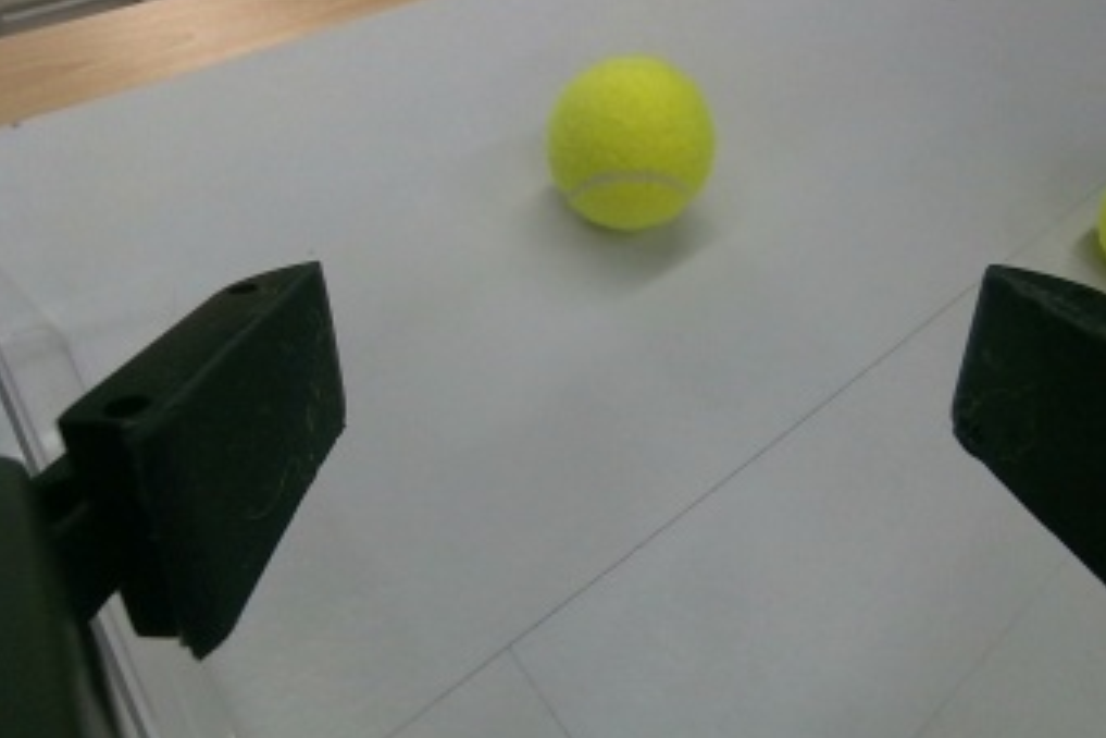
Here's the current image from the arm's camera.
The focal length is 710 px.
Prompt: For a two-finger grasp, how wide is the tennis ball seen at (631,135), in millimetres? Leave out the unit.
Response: 61

